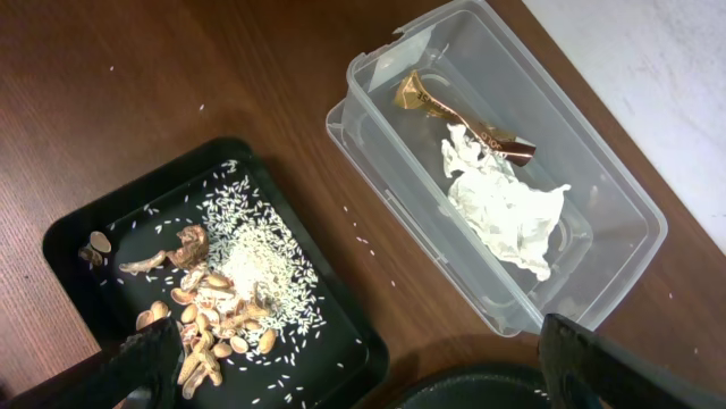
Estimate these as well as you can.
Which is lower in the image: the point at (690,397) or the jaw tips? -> the point at (690,397)
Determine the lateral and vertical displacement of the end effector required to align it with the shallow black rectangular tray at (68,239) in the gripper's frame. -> 25.5 cm left, 9.2 cm down
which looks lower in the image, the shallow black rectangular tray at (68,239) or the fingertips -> the fingertips
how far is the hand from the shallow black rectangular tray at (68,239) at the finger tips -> around 33.6 cm
